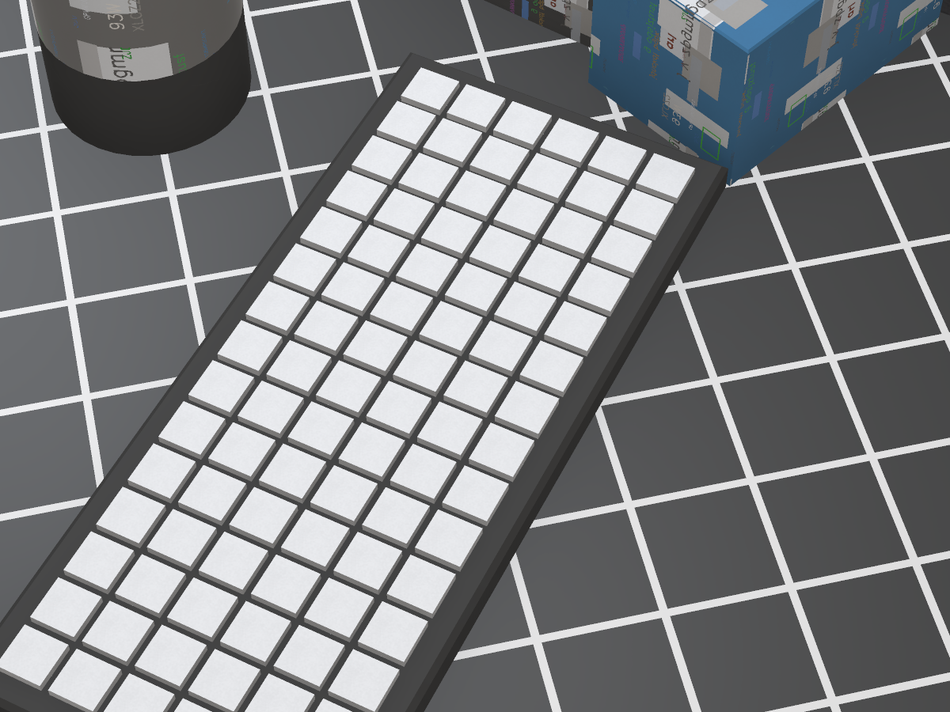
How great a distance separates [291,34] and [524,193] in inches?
5.18

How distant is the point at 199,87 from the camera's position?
815 mm

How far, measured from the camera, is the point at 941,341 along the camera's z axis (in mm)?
782

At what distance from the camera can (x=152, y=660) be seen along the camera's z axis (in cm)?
68.8

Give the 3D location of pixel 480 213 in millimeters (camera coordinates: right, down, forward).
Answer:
(2, -51, 795)

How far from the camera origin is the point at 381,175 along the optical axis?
805 millimetres

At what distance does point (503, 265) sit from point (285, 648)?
166 mm

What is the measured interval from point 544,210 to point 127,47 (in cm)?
15.7

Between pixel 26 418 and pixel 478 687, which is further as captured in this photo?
pixel 26 418

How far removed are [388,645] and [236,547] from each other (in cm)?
6.0

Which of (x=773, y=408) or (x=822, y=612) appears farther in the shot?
(x=773, y=408)

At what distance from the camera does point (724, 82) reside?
78.8 cm

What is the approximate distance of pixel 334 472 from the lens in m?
0.729

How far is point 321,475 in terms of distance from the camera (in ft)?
2.400

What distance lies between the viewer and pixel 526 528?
0.731 meters

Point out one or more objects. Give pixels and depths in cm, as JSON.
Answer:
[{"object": "keyboard", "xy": [366, 417], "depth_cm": 74.3}]

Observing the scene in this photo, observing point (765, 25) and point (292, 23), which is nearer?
point (765, 25)

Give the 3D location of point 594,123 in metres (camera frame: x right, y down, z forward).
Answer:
(0.044, -0.085, 0.824)
